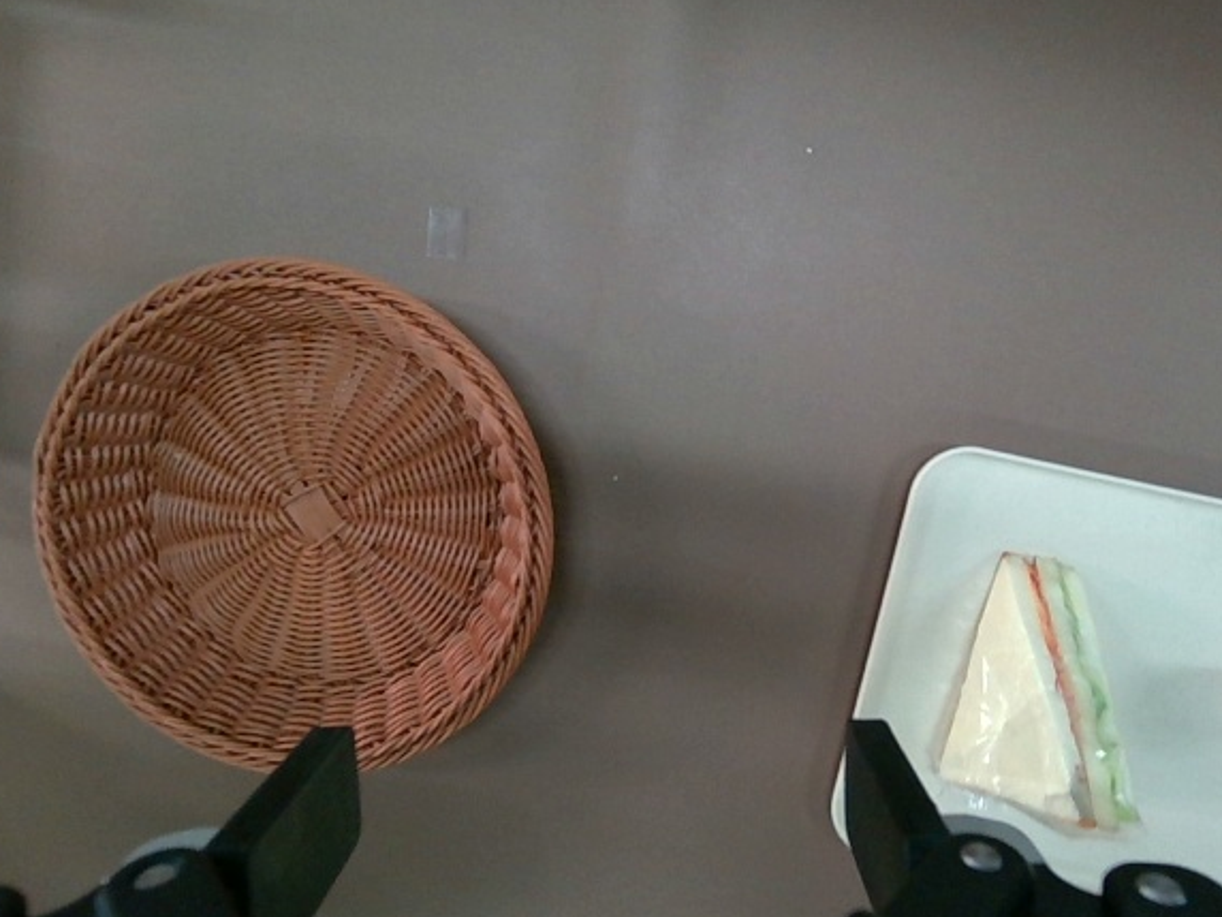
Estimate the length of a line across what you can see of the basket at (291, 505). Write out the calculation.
True size ≈ 28.9 cm
Opposite edges: (35, 514), (550, 514)
Size in the image = 550 - 35 = 515 px
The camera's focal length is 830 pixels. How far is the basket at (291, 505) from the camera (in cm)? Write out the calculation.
Distance from the camera = focal length * true size / size in the image = 830 * 28.9 / 515 = 46.6 cm
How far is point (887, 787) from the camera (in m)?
0.121
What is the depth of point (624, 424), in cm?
49.9
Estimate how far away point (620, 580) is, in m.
0.510
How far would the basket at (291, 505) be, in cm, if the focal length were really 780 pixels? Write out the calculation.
Distance from the camera = focal length * true size / size in the image = 780 * 28.9 / 515 = 43.8 cm
